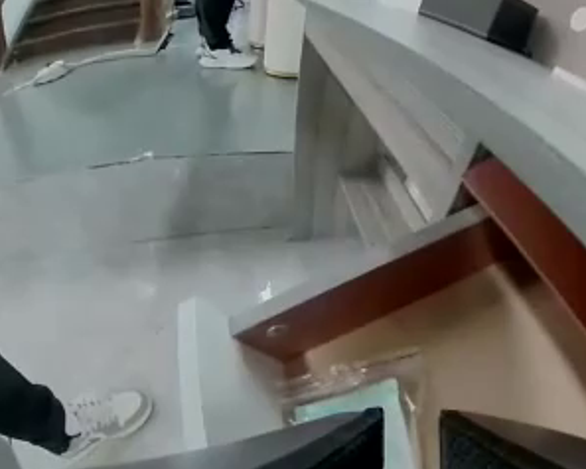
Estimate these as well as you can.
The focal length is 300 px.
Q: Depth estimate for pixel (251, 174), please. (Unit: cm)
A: approx. 92.9 cm
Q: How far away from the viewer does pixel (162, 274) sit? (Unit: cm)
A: approx. 92.6 cm
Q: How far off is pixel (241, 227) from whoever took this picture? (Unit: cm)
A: approx. 105.4 cm
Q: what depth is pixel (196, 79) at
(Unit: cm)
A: approx. 140.3 cm
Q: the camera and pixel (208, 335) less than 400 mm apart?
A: yes
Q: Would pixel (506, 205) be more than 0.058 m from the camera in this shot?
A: yes
